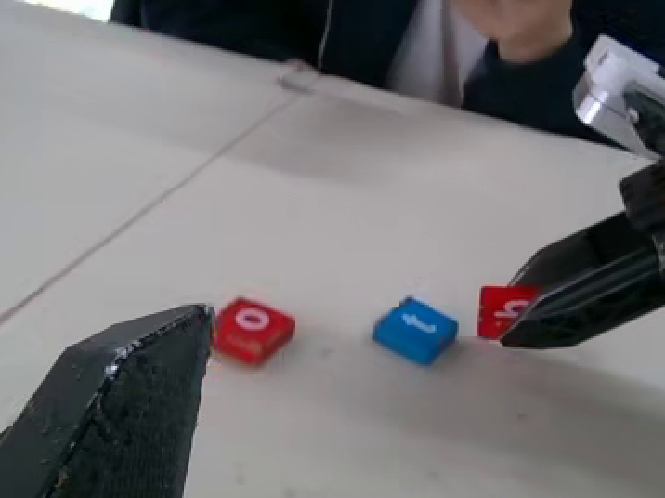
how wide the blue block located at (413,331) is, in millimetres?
30
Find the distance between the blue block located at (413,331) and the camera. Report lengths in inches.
12.9
